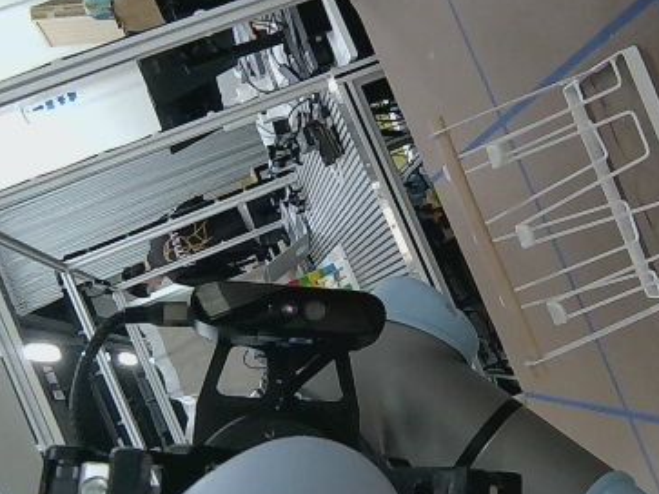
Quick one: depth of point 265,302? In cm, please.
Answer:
Somewhere near 36.6 centimeters.
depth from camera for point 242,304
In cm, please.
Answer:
Its depth is about 36.3 centimeters.
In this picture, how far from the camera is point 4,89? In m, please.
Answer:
Point 4,89 sits about 1.378 meters away.
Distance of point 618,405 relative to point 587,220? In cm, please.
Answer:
roughly 27.4 centimeters
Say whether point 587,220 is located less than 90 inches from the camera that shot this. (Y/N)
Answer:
Y
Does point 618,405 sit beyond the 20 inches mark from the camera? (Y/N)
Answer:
Y
